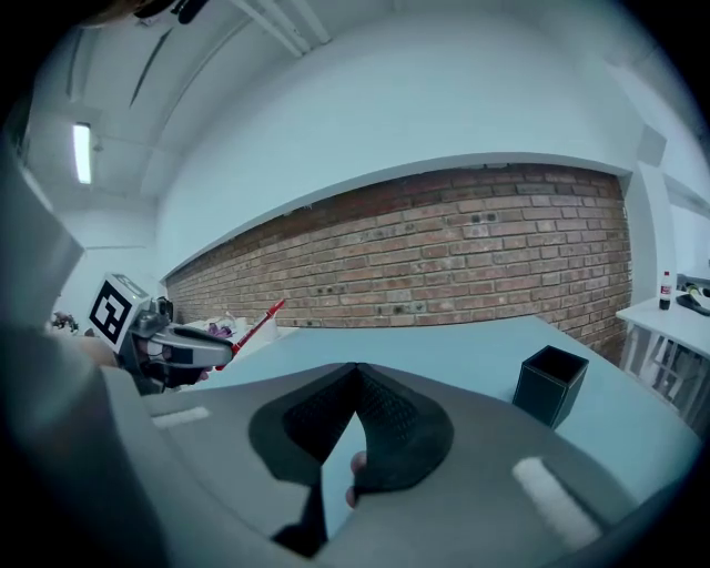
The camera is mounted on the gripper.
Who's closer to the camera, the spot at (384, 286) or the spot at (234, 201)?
spot at (384, 286)
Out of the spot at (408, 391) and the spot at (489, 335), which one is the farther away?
spot at (489, 335)
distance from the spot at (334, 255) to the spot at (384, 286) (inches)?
11.2
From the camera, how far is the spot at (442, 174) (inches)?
23.4
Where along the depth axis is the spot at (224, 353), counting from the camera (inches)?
6.5
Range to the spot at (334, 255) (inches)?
31.9
